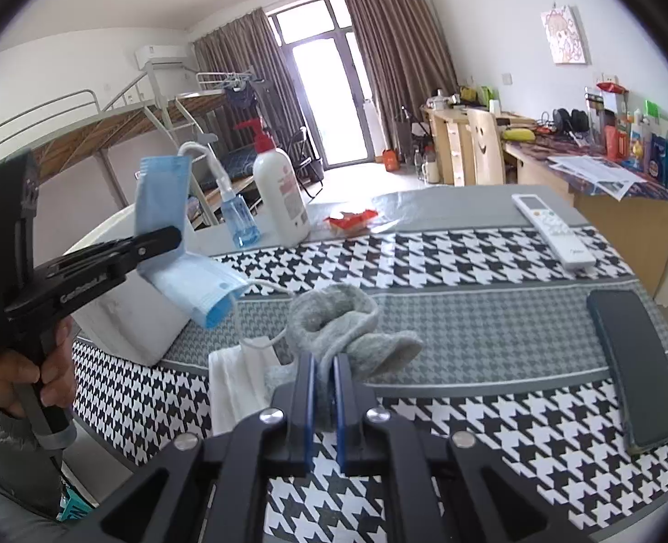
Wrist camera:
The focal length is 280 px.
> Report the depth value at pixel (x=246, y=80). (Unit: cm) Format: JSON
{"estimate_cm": 249.1}
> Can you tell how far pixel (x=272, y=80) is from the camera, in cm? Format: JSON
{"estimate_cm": 311.0}
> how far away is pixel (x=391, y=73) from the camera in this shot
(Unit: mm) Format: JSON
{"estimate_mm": 2859}
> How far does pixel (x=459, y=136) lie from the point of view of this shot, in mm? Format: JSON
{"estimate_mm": 1461}
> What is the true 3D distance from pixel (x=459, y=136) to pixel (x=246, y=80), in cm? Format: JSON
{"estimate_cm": 240.6}
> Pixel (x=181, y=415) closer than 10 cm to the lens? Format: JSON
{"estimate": false}
